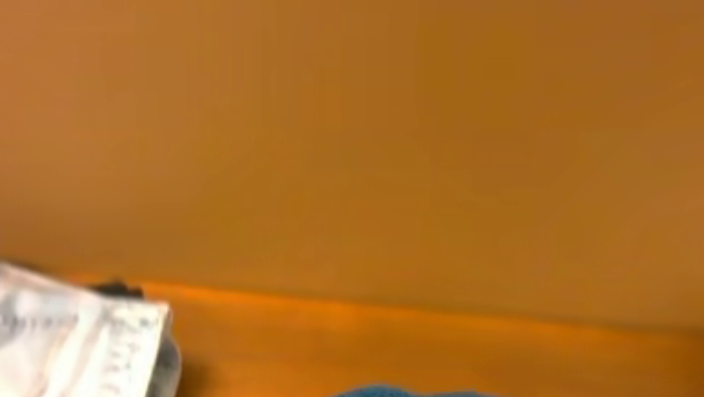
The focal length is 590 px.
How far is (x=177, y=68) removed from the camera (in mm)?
539

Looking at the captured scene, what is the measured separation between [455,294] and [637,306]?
0.262 meters

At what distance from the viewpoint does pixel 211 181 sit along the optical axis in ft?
2.051

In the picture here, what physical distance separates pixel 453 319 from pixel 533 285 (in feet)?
0.372

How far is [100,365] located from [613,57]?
0.534m

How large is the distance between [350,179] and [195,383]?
27.2 centimetres

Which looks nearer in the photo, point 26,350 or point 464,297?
point 26,350

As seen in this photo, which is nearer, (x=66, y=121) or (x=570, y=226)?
(x=66, y=121)

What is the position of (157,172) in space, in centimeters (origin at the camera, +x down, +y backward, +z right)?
(-2.5, -62.0, -19.3)

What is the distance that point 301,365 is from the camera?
26.53 inches

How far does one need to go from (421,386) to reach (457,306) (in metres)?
0.135

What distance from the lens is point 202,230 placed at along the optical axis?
0.676 meters

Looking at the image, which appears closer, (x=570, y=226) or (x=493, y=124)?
(x=493, y=124)

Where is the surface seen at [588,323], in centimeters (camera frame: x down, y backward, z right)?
(17.5, -79.0, 33.2)

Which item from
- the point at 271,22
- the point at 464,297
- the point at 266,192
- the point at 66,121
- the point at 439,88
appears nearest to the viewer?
the point at 271,22

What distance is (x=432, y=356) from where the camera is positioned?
2.330 feet

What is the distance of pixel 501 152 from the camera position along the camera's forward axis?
0.591 m

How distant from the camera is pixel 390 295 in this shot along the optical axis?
0.752m

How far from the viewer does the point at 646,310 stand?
2.548 feet

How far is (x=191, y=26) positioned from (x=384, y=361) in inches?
16.42

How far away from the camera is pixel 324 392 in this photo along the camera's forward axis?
0.651 metres

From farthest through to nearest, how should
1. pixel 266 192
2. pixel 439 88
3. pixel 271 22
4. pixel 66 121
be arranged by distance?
pixel 266 192 → pixel 66 121 → pixel 439 88 → pixel 271 22

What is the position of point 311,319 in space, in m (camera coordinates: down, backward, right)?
(0.149, -0.727, -0.047)
